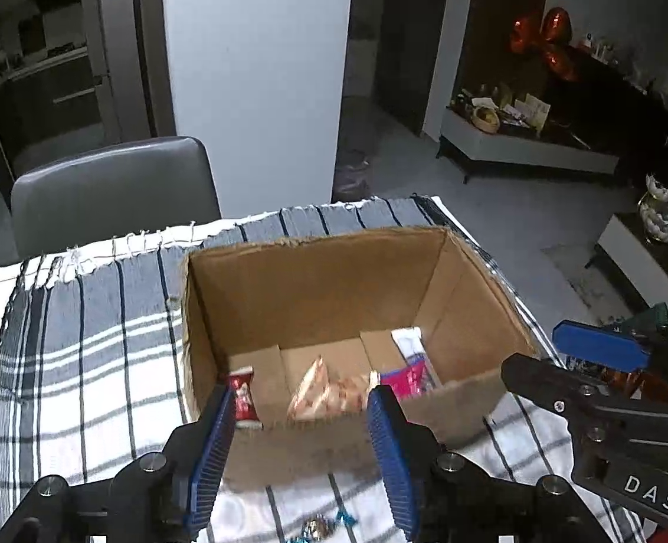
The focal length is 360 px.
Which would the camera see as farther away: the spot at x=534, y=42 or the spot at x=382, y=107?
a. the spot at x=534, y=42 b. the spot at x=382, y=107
b
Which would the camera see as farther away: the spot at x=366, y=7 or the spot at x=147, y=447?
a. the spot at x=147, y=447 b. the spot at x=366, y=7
b
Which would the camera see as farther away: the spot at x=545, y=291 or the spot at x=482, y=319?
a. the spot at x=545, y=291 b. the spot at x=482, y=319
a
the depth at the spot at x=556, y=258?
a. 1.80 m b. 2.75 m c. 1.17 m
a
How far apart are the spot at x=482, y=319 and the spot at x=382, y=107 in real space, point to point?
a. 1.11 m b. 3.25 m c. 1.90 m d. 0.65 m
b
